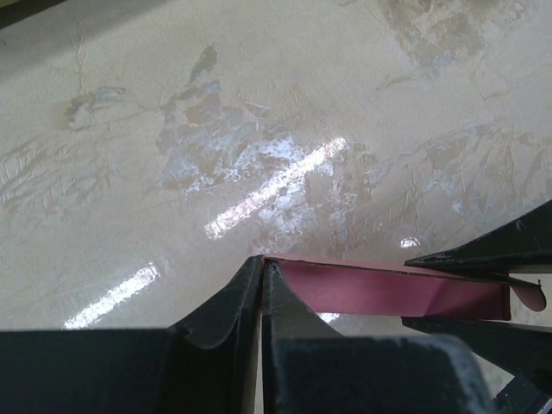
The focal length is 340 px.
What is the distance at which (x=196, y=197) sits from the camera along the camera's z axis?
23.9cm

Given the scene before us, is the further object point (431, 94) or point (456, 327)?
point (431, 94)

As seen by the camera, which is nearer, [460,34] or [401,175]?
[401,175]

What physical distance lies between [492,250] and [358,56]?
200 millimetres

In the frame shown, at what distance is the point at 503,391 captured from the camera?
24.6 cm

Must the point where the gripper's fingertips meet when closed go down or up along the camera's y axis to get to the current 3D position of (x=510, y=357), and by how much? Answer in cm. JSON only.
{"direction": "down", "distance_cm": 2.9}

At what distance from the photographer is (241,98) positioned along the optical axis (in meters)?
0.255

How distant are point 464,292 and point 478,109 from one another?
0.616 ft

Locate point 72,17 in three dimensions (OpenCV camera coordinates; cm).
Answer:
(-15.7, -14.4, 24.9)

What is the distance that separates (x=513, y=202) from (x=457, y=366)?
295 mm

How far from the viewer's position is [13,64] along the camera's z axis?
9.35 inches

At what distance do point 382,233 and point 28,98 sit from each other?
0.893 feet

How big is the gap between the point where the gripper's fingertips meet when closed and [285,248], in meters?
0.093

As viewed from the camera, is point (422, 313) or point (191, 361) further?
point (422, 313)

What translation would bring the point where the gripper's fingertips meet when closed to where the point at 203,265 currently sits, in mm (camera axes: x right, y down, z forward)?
(-45, 14, 83)

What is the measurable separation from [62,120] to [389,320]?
274 millimetres

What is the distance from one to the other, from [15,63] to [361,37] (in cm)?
26.2

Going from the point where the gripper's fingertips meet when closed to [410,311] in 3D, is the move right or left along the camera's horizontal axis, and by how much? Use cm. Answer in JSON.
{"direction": "right", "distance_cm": 7.0}

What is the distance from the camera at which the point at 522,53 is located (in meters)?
0.295

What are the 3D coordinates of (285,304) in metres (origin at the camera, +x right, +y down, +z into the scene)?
(0.001, 0.026, 0.091)

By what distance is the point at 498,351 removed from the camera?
0.410ft

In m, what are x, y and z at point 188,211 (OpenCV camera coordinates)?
(-0.065, 0.001, 0.236)

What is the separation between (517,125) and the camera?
0.927 feet

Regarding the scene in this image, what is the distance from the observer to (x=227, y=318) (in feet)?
0.267

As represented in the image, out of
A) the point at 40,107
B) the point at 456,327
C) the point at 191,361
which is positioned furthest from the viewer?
the point at 40,107

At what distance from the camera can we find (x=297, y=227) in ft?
0.802

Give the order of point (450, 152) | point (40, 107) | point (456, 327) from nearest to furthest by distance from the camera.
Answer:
point (456, 327) → point (40, 107) → point (450, 152)
